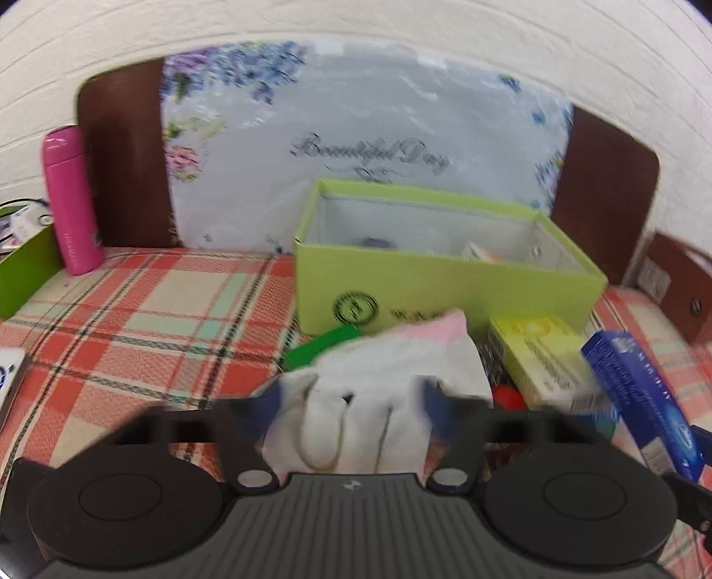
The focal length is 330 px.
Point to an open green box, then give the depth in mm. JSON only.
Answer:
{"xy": [441, 267], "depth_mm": 235}

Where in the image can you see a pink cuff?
[447,327]

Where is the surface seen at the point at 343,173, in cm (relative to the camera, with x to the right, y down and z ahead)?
(-0.9, -14.3, 34.9)

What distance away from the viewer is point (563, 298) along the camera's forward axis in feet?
0.815

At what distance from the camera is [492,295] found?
24.9cm

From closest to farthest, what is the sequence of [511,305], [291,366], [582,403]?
[582,403]
[291,366]
[511,305]

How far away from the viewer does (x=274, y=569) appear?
0.119ft

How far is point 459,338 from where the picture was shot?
20.6 centimetres

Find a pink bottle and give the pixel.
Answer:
[71, 201]

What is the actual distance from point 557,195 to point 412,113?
218 millimetres

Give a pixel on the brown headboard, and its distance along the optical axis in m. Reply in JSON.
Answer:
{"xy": [125, 156], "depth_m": 0.322}

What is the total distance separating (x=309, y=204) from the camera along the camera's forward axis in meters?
0.291

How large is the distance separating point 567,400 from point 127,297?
39.6 cm

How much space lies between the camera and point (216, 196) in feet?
1.179

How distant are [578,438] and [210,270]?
0.366 metres

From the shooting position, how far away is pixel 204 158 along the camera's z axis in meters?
0.329

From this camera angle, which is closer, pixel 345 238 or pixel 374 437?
pixel 374 437

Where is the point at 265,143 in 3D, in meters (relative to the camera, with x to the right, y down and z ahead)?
(-0.094, -0.173, 0.326)

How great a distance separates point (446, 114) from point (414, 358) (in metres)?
0.275

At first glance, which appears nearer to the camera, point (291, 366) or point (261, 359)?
point (291, 366)

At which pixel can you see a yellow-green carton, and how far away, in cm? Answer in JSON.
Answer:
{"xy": [543, 356], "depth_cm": 20.0}

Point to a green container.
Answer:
(22, 272)

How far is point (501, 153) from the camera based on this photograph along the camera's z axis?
0.329 metres
